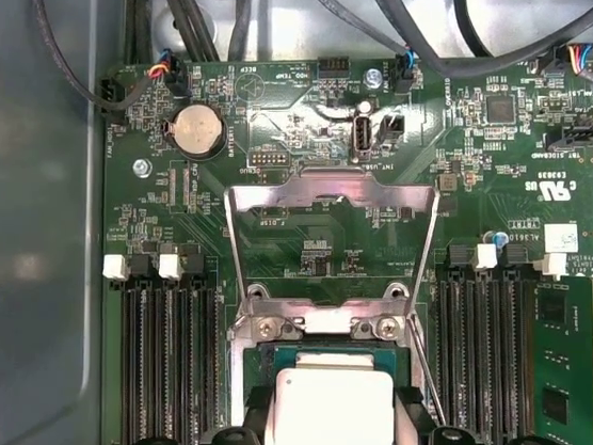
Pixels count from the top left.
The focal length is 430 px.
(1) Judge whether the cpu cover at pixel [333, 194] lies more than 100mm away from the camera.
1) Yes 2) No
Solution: 1
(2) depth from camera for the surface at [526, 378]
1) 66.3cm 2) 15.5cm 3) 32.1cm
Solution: 2
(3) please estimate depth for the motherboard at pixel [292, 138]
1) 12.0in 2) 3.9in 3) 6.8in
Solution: 3
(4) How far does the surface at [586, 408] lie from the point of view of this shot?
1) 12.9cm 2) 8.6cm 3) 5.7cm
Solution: 1
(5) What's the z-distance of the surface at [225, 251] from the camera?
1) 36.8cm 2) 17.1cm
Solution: 2
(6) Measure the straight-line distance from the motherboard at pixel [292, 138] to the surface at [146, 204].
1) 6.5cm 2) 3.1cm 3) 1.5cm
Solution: 1
